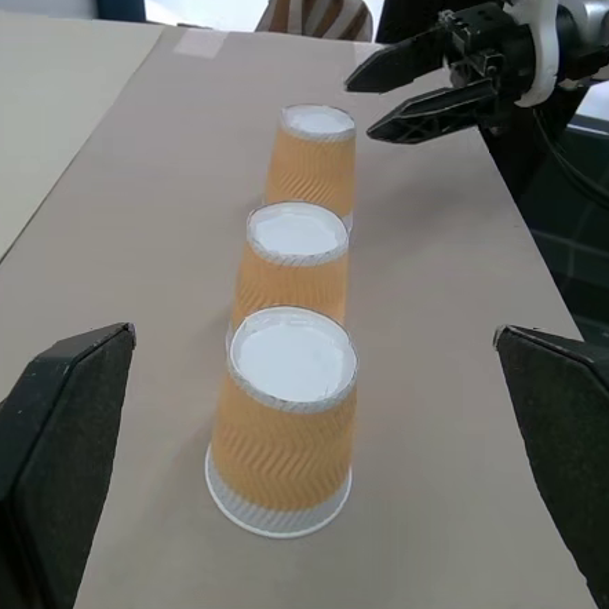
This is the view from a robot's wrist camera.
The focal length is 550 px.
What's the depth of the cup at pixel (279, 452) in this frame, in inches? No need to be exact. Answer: approximately 8 in
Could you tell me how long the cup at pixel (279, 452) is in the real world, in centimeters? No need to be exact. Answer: approximately 10 cm
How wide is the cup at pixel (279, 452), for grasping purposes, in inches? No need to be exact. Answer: approximately 2 in
